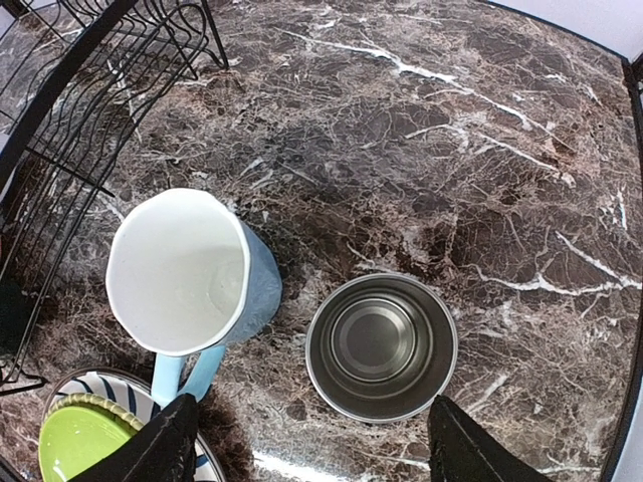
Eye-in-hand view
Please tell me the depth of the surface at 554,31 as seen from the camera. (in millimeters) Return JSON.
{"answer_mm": 289}
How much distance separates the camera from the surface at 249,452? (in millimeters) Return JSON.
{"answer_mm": 234}
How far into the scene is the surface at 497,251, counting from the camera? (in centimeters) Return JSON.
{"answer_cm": 24.7}
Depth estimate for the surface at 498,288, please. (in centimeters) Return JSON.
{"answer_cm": 24.0}
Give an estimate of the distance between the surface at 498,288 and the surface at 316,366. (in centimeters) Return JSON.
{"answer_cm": 15.8}
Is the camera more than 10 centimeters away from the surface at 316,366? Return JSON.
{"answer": true}
